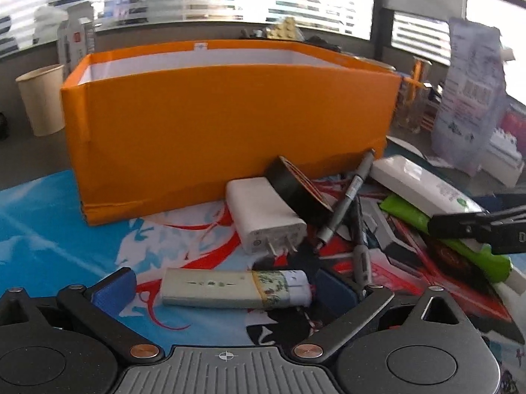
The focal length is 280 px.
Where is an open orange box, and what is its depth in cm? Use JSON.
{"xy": [226, 123], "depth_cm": 18.0}
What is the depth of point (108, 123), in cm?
15.1
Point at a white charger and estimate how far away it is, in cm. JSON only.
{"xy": [266, 216], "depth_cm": 17.3}
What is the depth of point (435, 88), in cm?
44.6
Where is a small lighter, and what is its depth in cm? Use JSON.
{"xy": [237, 287], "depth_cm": 14.5}
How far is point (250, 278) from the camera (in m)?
0.150
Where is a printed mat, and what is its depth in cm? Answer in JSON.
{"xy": [2, 236], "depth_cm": 17.3}
